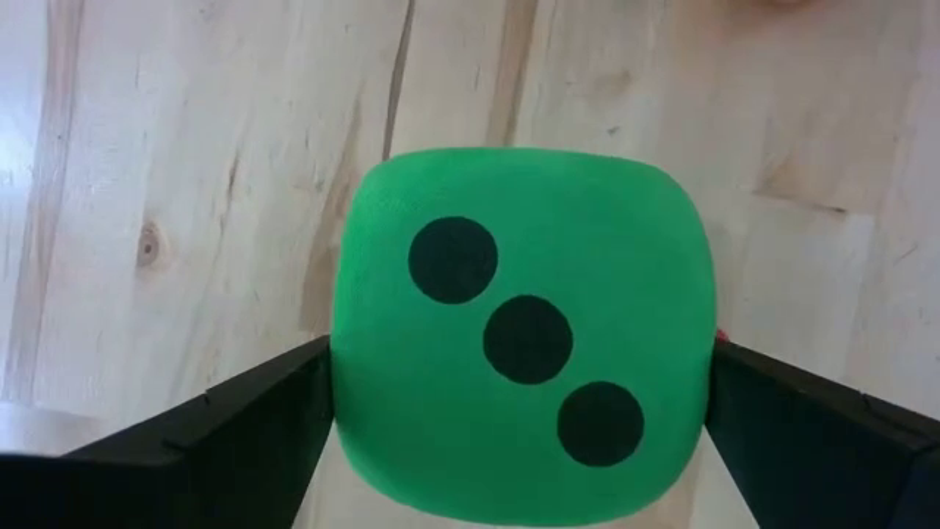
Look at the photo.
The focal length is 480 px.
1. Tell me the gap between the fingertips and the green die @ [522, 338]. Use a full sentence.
The distance separating the green die @ [522, 338] from the fingertips is 19 millimeters.
